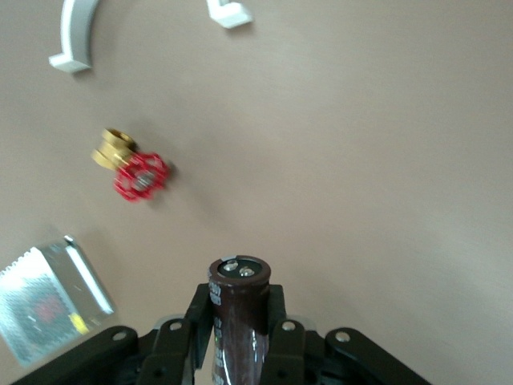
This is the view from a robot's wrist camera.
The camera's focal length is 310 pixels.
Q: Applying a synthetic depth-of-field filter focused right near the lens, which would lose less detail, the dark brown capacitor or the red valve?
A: the dark brown capacitor
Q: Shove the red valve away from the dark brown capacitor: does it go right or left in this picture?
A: left
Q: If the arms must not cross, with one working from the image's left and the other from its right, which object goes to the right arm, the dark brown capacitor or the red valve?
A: the dark brown capacitor
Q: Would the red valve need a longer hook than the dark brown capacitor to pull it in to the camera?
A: yes
